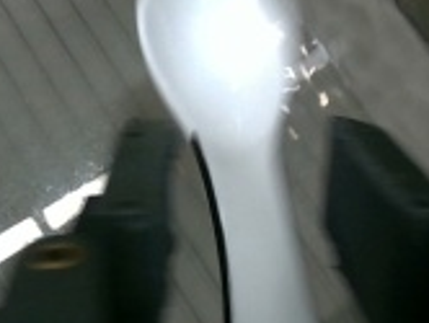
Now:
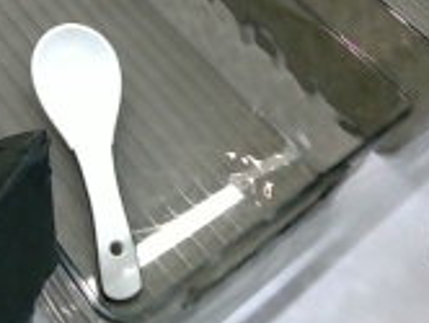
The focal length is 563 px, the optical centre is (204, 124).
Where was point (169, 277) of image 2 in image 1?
out of view
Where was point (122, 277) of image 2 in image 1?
out of view
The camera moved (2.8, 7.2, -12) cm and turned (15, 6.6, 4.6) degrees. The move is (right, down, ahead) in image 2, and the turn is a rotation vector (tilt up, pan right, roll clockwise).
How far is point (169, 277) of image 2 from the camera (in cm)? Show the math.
Same point in image 1: out of view, so can't triangulate
Estimated depth: about 24.2 cm
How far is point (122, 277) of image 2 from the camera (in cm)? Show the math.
Same point in image 1: out of view, so can't triangulate
Estimated depth: about 22.6 cm
